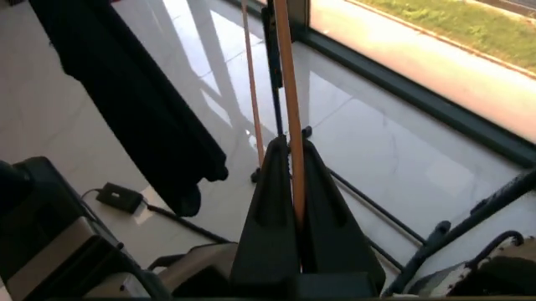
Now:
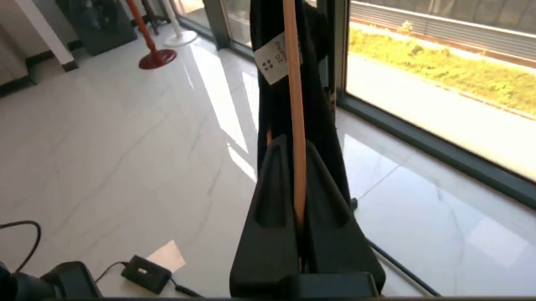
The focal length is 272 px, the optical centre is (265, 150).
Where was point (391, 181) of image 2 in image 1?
[345, 112]
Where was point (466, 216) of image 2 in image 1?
[405, 141]
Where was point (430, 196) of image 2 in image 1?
[377, 125]
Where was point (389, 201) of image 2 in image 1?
[341, 129]
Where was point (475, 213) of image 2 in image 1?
[413, 138]
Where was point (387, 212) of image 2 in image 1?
[338, 139]
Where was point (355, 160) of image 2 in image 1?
[314, 94]
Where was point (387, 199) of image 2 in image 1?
[339, 128]
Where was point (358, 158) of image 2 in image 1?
[317, 92]
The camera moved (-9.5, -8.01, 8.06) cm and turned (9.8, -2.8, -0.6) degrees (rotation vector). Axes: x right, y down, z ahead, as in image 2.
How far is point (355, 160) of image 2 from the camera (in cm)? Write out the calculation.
Same point in image 1: (314, 94)
Lens distortion: small
With the camera's turn undone = (314, 94) rotated by (-9.8, 2.8, 0.6) degrees = (327, 142)
Disparity in x = 327 - 355 = -28 px
Pixels from centre = 327 - 265 = 62 px
Depth = (focal length * move right - pixels from centre * move ahead) / disparity = (272 * (-9.5) - 62 * 8.06) / (-28) = (-2584 - 499.72) / (-28) = -3083.72 / (-28) = 110.1 cm
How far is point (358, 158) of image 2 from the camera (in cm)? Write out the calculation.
Same point in image 1: (317, 92)
Lens distortion: small
With the camera's turn undone = (317, 92) rotated by (-9.8, 2.8, 0.6) degrees = (330, 140)
Disparity in x = 330 - 358 = -28 px
Pixels from centre = 330 - 265 = 65 px
Depth = (focal length * move right - pixels from centre * move ahead) / disparity = (272 * (-9.5) - 65 * 8.06) / (-28) = (-2584 - 523.9) / (-28) = -3107.9 / (-28) = 111.0 cm
